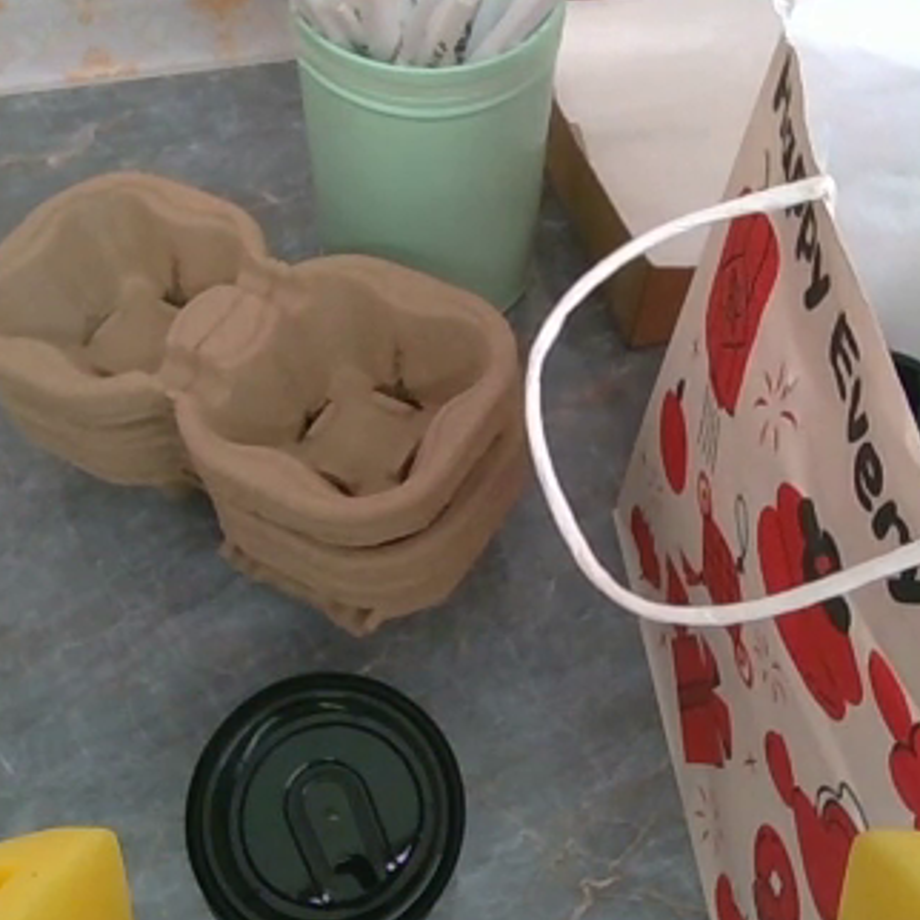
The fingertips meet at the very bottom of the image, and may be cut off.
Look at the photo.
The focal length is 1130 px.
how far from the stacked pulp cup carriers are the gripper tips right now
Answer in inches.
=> 12.8 in
